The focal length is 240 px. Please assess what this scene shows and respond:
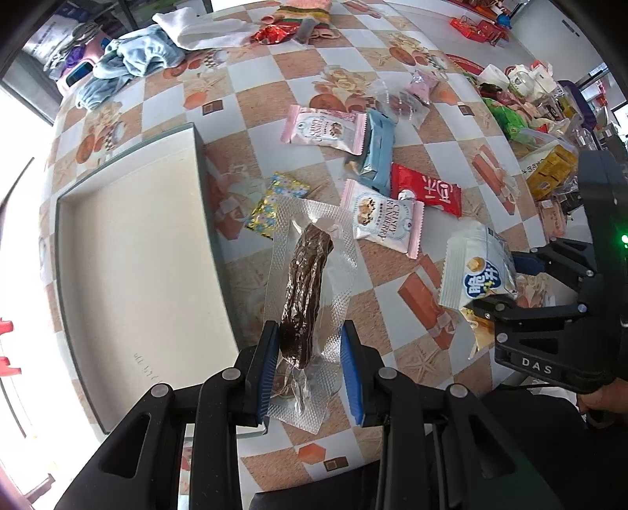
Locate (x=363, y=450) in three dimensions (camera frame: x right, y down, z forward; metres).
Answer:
(0.060, 0.199, 0.201)

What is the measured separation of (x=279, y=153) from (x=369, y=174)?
90 millimetres

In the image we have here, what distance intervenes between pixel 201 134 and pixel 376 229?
0.208 m

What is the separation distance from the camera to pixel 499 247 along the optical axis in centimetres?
13.0

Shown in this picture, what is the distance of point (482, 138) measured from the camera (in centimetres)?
23.9

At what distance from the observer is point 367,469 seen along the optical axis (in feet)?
0.639

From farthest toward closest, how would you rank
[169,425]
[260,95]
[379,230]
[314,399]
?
1. [260,95]
2. [379,230]
3. [314,399]
4. [169,425]

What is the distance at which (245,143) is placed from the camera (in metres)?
0.217

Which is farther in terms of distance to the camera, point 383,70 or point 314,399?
point 383,70

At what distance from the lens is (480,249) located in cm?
12.9

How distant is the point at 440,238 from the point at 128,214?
33.1 centimetres

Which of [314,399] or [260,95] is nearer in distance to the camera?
[314,399]

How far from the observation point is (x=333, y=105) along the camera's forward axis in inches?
8.99

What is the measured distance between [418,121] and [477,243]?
0.183 metres

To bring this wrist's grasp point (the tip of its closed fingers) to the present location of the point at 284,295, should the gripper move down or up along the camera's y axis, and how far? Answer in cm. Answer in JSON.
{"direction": "up", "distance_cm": 2.1}

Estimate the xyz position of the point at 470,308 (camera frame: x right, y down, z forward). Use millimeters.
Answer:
(113, 29, 139)

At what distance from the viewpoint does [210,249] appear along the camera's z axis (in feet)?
0.559

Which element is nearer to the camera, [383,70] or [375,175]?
[375,175]

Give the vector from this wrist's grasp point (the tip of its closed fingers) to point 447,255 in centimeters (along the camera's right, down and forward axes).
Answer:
(9.5, -4.3, 1.3)

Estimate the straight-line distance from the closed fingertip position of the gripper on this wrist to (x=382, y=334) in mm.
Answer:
112

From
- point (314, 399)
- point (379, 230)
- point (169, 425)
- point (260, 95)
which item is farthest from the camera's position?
point (260, 95)

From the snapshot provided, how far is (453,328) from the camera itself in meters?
0.220

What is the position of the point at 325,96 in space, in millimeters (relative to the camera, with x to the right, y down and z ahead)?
(20, -199, 229)

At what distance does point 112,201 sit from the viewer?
0.197m

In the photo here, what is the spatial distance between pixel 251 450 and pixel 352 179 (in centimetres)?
29.2

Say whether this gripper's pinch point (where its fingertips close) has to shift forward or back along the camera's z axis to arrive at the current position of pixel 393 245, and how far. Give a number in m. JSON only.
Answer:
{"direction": "forward", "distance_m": 0.075}
